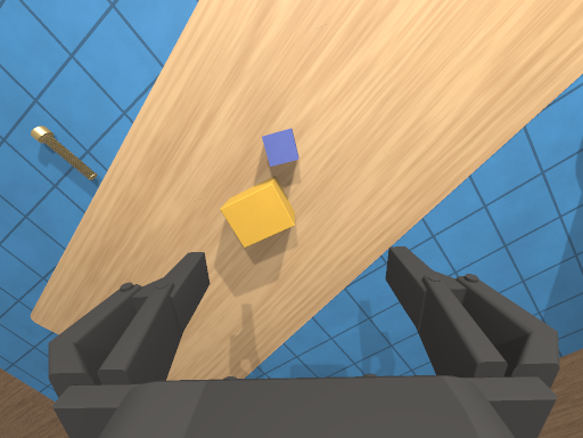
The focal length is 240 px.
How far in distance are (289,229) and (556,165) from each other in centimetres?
23.5

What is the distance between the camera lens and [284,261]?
0.806 ft

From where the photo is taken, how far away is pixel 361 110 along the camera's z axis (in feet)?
0.635

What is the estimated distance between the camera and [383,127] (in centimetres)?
19.8

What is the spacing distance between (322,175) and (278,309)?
154 millimetres

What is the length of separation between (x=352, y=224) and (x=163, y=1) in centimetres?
22.4

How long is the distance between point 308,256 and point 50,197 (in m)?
0.249

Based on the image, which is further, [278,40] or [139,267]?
[139,267]

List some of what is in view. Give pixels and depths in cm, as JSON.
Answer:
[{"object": "bolt", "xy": [49, 138], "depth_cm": 20.0}, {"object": "block", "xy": [259, 212], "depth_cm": 19.3}, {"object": "cube", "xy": [280, 147], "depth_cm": 18.3}]

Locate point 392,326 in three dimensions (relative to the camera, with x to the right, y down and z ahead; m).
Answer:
(0.114, 0.121, 0.274)

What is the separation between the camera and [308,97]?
0.191m

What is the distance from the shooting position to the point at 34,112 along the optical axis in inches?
7.90

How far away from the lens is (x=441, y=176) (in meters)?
0.211

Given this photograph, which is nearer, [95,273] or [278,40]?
[278,40]

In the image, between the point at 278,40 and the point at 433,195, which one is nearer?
the point at 278,40

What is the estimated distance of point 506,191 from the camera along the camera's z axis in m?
0.215

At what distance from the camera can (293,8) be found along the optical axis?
0.561 feet

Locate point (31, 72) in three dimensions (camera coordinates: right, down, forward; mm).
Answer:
(-203, -114, 190)
